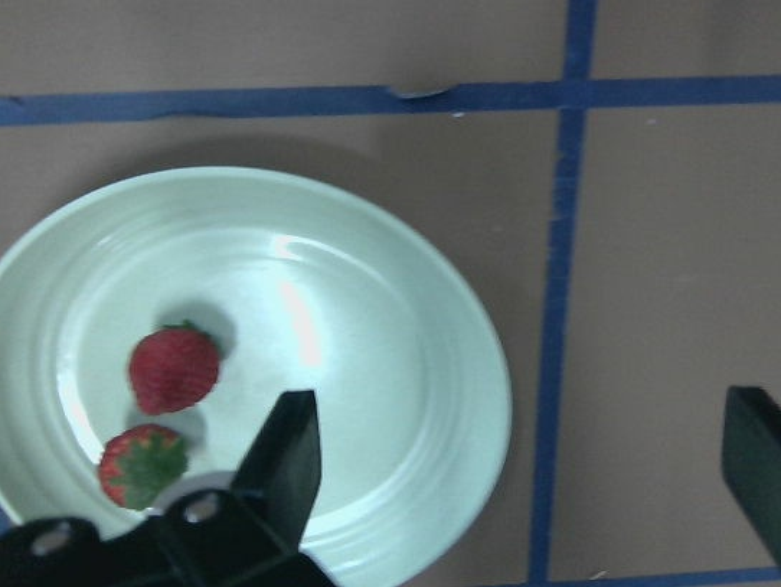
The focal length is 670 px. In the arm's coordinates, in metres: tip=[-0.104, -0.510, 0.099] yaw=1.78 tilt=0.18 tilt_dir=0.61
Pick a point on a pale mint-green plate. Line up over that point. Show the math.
Pale mint-green plate: at (323, 296)
Spot straight below the gripper: (487, 245)
Gap right in the image ≈ -0.062 m
Gap up in the image ≈ -0.016 m
Image right, in the arm's axes = (cos(yaw), sin(yaw)) = (cos(1.78), sin(1.78)) = (-0.208, 0.978)
Image up, in the arm's axes = (-sin(yaw), cos(yaw)) = (-0.978, -0.208)
Move = gap right * image right + gap up * image up = -0.062 * (-0.208, 0.978) + (-0.016) * (-0.978, -0.208) = (0.029, -0.057) m
Target = tip + move = (-0.104, -0.510) + (0.029, -0.057) = (-0.075, -0.567) m
Distance to move = sqrt(0.029^2 + (-0.057)^2) = 0.064 m
Already lined up (within 0.02 m)? 0.064 >= 0.02, so no
